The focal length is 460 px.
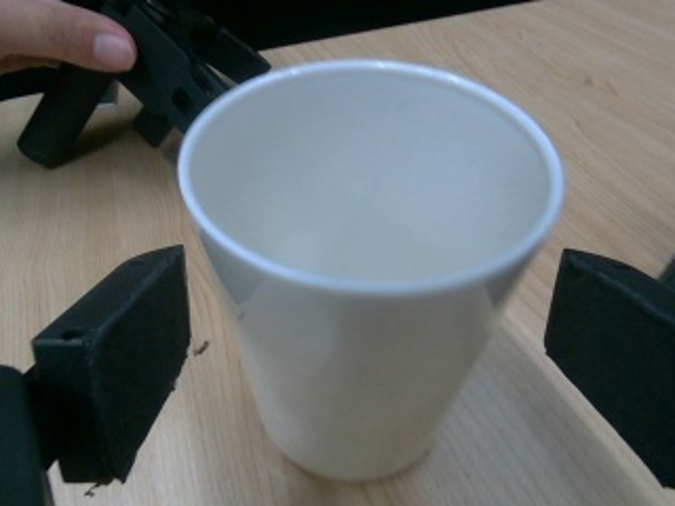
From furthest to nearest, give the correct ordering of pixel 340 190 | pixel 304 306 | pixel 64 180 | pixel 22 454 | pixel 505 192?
pixel 64 180, pixel 340 190, pixel 505 192, pixel 304 306, pixel 22 454

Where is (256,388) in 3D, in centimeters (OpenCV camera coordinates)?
(-2.2, 3.7, 12.4)

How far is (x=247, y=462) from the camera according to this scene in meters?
0.15

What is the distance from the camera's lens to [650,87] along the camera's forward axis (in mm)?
319

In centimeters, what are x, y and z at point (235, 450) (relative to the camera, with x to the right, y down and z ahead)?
(-3.4, 6.5, 14.9)

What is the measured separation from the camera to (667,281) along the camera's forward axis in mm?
170

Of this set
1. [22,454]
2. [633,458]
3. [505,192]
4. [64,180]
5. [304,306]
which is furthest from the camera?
[64,180]

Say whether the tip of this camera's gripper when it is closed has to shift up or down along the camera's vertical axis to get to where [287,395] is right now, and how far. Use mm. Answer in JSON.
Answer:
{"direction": "down", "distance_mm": 25}

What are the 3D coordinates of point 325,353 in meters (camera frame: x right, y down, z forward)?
(-0.002, 0.019, 0.085)

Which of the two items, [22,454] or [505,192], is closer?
[22,454]

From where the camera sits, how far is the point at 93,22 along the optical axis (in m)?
0.18

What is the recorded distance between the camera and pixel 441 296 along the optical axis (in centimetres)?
7.4

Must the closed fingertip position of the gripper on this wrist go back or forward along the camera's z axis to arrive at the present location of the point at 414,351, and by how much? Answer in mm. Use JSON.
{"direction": "back", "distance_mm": 28}

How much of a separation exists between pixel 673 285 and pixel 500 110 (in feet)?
0.41

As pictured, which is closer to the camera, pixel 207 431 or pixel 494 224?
pixel 494 224

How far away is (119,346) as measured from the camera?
6.7 cm

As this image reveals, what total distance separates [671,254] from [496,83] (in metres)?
0.17

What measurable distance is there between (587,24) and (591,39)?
3.1cm

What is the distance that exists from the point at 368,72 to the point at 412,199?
0.116ft

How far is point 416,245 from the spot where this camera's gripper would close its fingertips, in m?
0.03

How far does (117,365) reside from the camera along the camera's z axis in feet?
0.22

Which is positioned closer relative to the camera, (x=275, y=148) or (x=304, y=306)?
(x=304, y=306)

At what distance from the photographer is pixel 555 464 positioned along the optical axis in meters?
0.15

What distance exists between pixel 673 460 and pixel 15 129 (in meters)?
0.35

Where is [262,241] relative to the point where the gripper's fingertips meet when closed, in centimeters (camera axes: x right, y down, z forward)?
(-2.5, -1.2, 1.0)

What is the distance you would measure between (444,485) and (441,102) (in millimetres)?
114

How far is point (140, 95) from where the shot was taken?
0.654 ft
